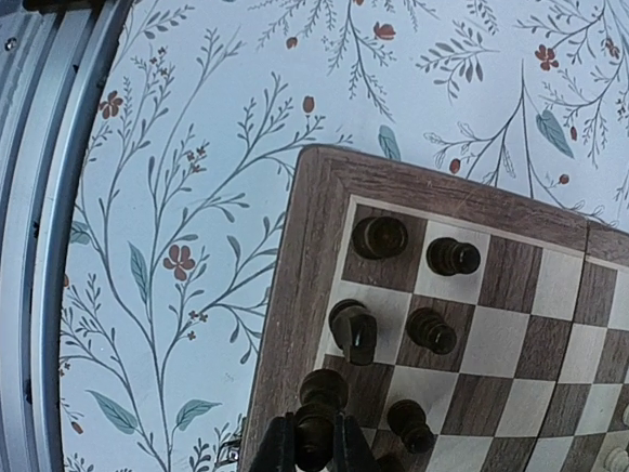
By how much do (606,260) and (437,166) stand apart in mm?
103

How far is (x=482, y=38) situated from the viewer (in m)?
0.175

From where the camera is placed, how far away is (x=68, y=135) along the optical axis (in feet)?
0.542

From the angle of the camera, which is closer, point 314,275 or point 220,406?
point 314,275

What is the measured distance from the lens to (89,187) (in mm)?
165

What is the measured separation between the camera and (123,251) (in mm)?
165

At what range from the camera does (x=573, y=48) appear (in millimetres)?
178

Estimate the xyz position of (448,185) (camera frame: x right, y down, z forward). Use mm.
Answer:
(56, -21, 146)

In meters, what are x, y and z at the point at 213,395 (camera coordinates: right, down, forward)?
(-0.049, 0.078, 0.165)

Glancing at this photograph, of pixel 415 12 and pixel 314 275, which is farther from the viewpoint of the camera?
pixel 415 12

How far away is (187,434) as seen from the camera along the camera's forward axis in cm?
16.3

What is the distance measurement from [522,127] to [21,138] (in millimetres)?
286

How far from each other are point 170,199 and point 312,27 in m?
0.114

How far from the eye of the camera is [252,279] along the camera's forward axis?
0.167m

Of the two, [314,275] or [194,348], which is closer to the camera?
[314,275]

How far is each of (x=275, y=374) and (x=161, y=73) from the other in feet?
0.514

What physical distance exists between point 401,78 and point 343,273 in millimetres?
104

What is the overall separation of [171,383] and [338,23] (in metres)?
0.203

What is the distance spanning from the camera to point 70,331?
6.40 inches

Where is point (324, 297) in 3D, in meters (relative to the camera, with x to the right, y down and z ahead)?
(0.004, 0.024, 0.143)

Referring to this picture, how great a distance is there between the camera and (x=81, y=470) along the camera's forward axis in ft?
0.523
